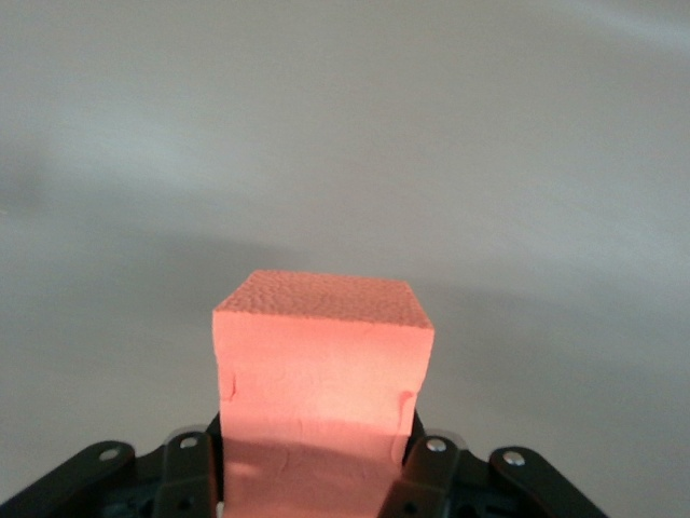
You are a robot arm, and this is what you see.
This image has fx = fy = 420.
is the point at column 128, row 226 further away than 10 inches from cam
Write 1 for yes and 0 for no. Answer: 1
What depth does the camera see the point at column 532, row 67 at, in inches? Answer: 12.1 inches
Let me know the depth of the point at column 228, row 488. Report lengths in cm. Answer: 12.0 centimetres
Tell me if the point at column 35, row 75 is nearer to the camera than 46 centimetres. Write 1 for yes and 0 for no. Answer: 1
